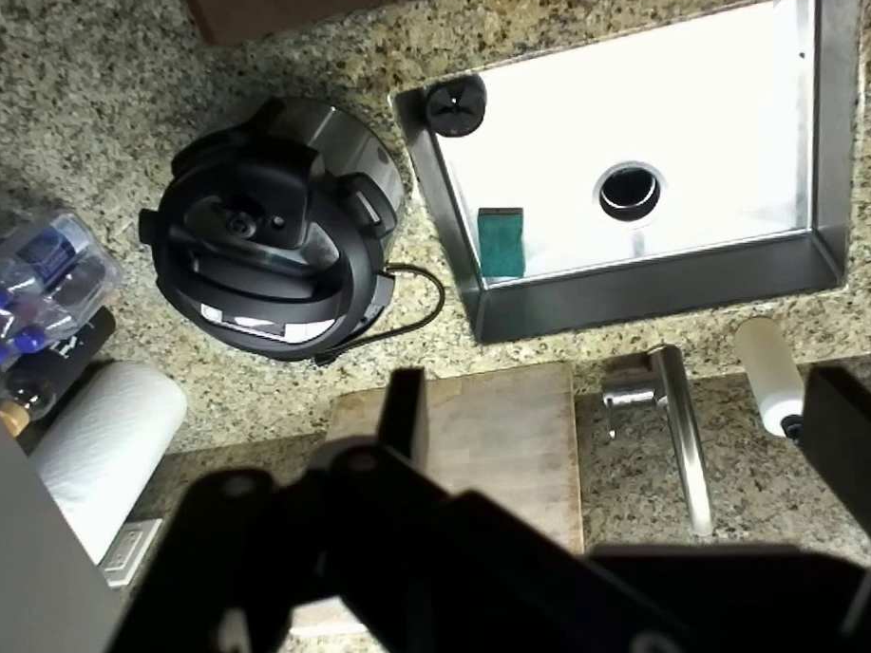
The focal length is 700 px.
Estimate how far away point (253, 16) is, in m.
0.829
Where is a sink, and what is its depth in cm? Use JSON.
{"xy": [656, 280], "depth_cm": 106.4}
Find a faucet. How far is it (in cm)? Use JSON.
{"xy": [683, 440], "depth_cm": 70.1}
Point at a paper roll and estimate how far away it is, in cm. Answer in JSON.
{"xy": [110, 451], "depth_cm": 96.1}
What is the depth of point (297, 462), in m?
1.104
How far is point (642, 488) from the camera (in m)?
0.906
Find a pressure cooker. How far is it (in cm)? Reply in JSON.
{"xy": [256, 251], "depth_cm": 68.7}
